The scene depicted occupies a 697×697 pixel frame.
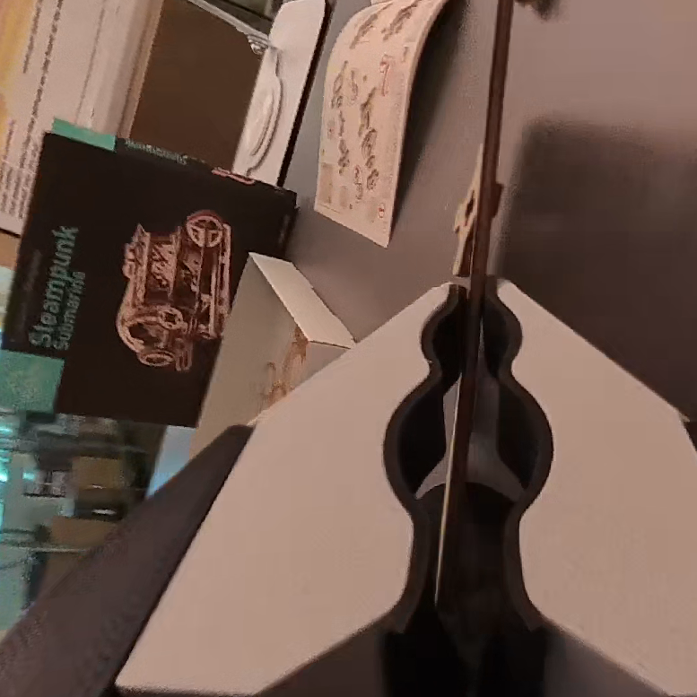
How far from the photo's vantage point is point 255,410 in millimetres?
589

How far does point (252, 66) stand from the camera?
293.8 centimetres

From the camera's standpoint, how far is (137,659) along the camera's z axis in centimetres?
7.2

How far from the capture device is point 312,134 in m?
0.579

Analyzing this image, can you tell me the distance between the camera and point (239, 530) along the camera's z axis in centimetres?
8.4

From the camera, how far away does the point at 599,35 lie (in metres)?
0.273
